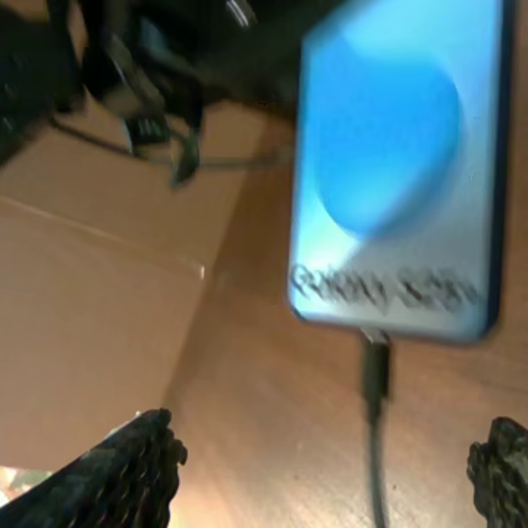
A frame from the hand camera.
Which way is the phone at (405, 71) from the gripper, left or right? right
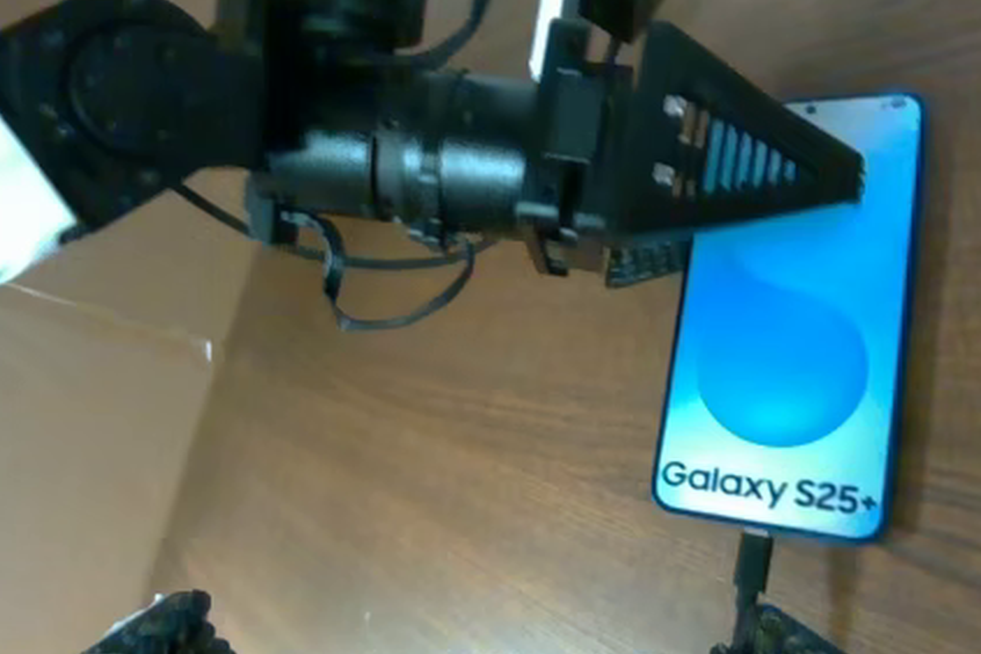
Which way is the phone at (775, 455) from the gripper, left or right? right
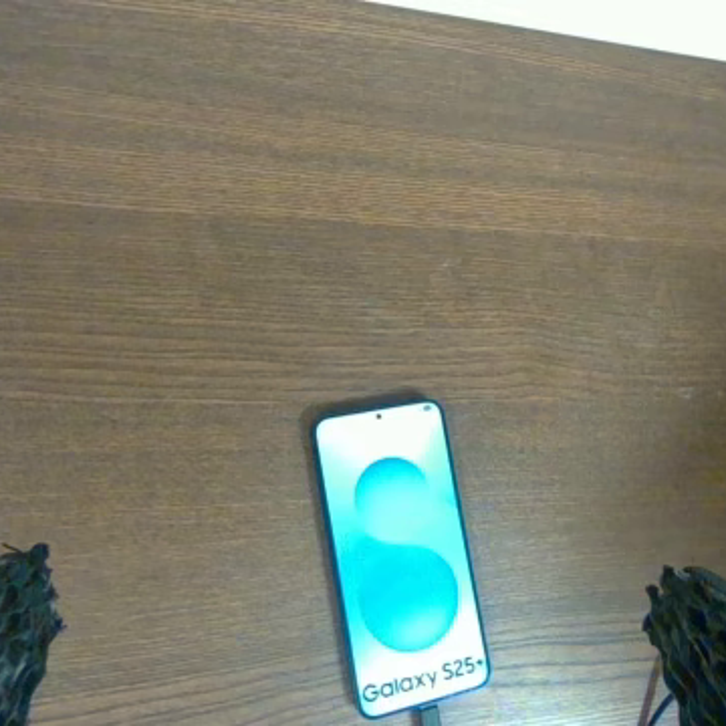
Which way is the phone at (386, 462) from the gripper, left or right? right
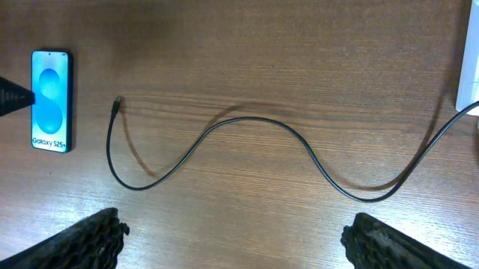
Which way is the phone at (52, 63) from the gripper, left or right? left
